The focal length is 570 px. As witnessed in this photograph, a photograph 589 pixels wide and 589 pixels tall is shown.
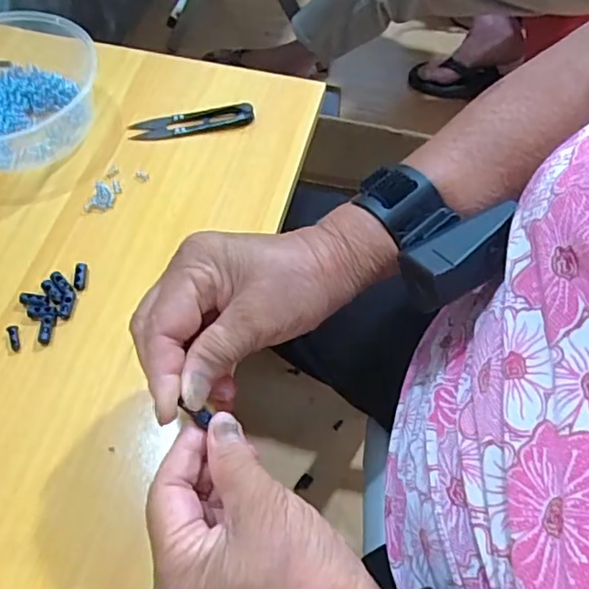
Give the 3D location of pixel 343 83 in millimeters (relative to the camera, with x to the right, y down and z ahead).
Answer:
(109, -466, 1268)

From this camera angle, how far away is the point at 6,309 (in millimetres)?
392

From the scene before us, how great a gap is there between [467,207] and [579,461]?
0.517 ft

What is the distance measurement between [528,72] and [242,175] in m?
0.225

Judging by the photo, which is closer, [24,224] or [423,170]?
[423,170]

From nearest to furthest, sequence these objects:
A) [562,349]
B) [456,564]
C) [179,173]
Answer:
[562,349] < [456,564] < [179,173]

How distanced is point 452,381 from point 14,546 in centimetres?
25.7

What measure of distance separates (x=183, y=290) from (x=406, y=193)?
12.8cm

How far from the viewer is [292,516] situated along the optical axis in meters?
0.244

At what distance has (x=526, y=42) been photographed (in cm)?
114.9

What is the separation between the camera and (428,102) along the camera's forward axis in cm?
123.6

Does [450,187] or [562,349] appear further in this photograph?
[450,187]

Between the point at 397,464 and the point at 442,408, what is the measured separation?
0.064 meters

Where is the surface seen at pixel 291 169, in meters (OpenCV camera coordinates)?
(-0.003, -0.101, 0.467)

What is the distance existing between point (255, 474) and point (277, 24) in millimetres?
1301

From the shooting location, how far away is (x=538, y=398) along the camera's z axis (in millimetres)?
221

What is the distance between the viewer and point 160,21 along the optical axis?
1.202m

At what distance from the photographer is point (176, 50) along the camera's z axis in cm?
125.5

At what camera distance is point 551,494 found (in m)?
0.201

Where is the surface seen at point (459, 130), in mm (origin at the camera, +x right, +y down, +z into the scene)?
(93, -92, 322)

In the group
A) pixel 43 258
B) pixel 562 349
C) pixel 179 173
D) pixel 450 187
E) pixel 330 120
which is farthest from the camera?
pixel 330 120

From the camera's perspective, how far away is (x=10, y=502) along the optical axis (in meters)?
0.332

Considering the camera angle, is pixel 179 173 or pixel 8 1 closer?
pixel 179 173
